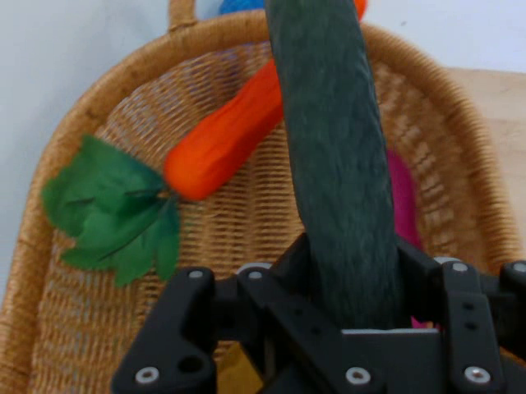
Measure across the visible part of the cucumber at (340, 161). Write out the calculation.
Real size ~ 3.2 cm
Edges: (291, 169), (386, 154)
Size in pixels = sqrt((386 - 291)**2 + (169 - 154)**2) = 96 px
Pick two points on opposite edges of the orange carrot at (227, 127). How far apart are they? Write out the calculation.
Real size ~ 3.7 cm
Edges: (213, 113), (251, 153)
Size in pixels = sqrt((251 - 213)**2 + (153 - 113)**2) = 55 px
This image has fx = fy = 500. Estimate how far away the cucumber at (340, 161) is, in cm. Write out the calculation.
Distance = focal length * real size / size in pixels = 500 * 3.2 / 96 = 16.7 cm
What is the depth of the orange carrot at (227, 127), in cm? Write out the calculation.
Distance = focal length * real size / size in pixels = 500 * 3.7 / 55 = 33.6 cm
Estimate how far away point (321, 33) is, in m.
0.16
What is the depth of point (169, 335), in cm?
11.4
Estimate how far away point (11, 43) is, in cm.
32.4
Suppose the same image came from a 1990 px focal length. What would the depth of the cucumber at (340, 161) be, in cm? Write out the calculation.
Distance = focal length * real size / size in pixels = 1990 * 3.2 / 96 = 66.3 cm
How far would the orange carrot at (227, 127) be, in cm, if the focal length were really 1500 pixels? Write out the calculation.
Distance = focal length * real size / size in pixels = 1500 * 3.7 / 55 = 100.9 cm
